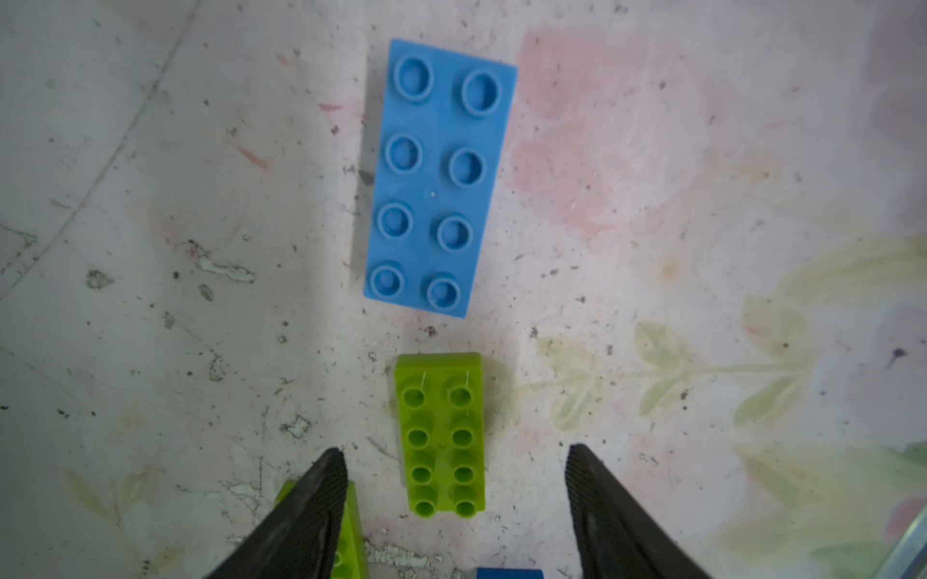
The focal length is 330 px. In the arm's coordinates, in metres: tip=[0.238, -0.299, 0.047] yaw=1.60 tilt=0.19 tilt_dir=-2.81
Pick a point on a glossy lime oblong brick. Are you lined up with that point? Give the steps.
Glossy lime oblong brick: at (441, 435)
Where the gripper would land: (460, 414)
Error right in the image ≈ -0.007 m
Error up in the image ≈ -0.011 m
Image right, in the arm's axes = (cos(yaw), sin(yaw)) = (cos(1.60), sin(1.60)) = (-0.029, 1.000)
Image up, in the arm's axes = (-sin(yaw), cos(yaw)) = (-1.000, -0.029)
Move = error right · image right + error up · image up = -0.007 · (-0.029, 1.000) + (-0.011) · (-1.000, -0.029) = (0.011, -0.007) m
Goal = tip + move = (0.238, -0.299) + (0.011, -0.007) = (0.249, -0.306) m
Length of the move = √(0.011² + (-0.007)²) = 0.013 m
Lined up (within 0.02 m)? 0.013 < 0.02, so yes
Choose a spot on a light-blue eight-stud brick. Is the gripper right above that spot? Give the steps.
Light-blue eight-stud brick: at (438, 175)
Where the gripper would land: (460, 414)
Error right in the image ≈ -0.005 m
Error up in the image ≈ 0.076 m
Image right, in the arm's axes = (cos(yaw), sin(yaw)) = (cos(1.60), sin(1.60)) = (-0.029, 1.000)
Image up, in the arm's axes = (-sin(yaw), cos(yaw)) = (-1.000, -0.029)
Move = error right · image right + error up · image up = -0.005 · (-0.029, 1.000) + 0.076 · (-1.000, -0.029) = (-0.076, -0.007) m
Goal = tip + move = (0.238, -0.299) + (-0.076, -0.007) = (0.162, -0.306) m
Length of the move = √((-0.076)² + (-0.007)²) = 0.076 m
Lined up (within 0.02 m)? 0.076 ≥ 0.02, so no
